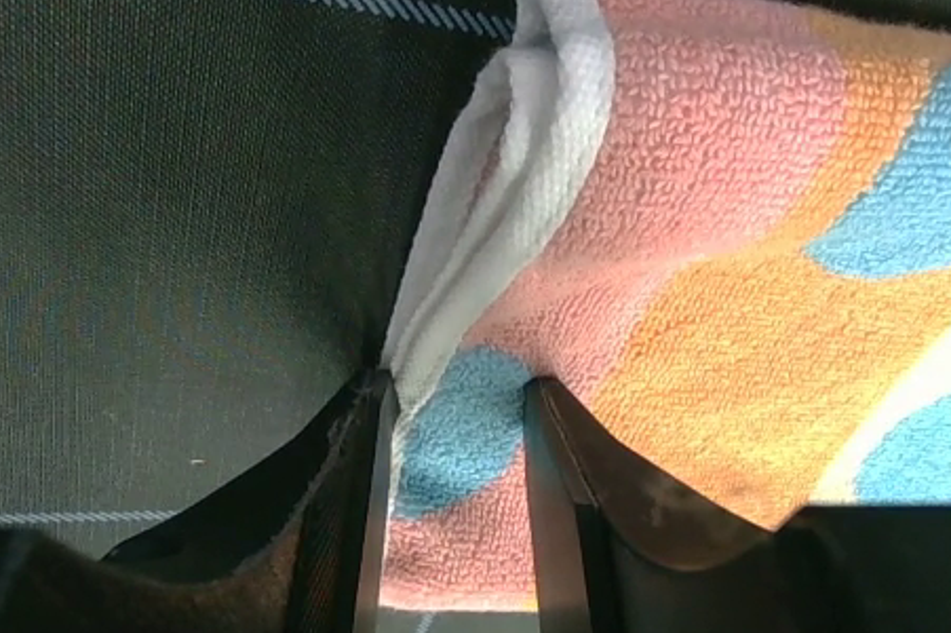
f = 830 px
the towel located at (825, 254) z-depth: 5.0 inches
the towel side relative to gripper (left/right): right
